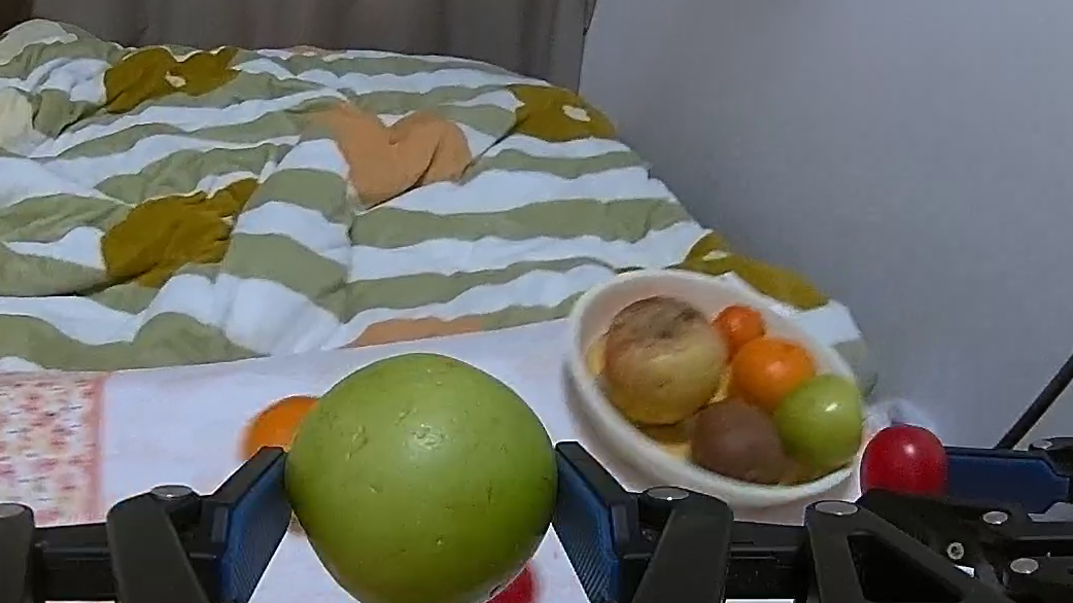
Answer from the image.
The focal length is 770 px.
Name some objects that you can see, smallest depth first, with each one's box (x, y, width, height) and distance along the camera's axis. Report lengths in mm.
- orange fruit: [240, 395, 78, 65], 339 mm
- brown potato: [601, 296, 126, 129], 394 mm
- orange fruit: [731, 336, 86, 76], 428 mm
- orange fruit: [713, 305, 53, 51], 476 mm

